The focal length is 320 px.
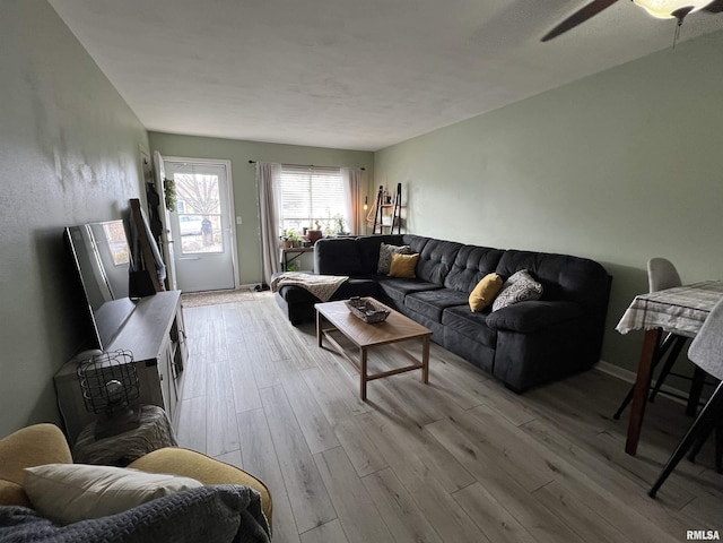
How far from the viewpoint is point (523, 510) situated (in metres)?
1.44

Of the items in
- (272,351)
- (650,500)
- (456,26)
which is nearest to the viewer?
(650,500)

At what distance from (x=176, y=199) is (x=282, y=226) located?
164cm

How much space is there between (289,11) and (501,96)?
223 centimetres

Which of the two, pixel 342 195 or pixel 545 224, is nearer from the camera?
pixel 545 224

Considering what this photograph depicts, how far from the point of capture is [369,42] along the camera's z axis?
6.75 ft

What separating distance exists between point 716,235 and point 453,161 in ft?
8.71

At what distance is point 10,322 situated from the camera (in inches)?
45.6

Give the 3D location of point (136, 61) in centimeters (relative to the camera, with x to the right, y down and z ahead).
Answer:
(-164, -152, 232)

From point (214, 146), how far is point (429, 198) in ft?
11.1

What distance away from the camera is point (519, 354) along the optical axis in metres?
2.26

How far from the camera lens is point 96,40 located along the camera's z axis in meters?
2.02

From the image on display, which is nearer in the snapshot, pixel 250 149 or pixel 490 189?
pixel 490 189

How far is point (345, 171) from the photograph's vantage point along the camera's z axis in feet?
19.1

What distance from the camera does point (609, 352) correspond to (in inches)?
105

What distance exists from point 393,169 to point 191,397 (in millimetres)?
4516

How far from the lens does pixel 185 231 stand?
16.5 feet

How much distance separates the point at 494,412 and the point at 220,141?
5078 millimetres

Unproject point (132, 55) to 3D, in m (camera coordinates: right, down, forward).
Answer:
(-1.60, -1.51, 2.23)

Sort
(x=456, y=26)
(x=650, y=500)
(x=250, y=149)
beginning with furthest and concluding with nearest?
(x=250, y=149), (x=456, y=26), (x=650, y=500)

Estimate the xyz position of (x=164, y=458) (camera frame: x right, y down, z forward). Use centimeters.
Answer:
(-67, 64, 109)

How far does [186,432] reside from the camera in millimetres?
1937

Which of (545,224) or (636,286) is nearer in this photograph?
(636,286)
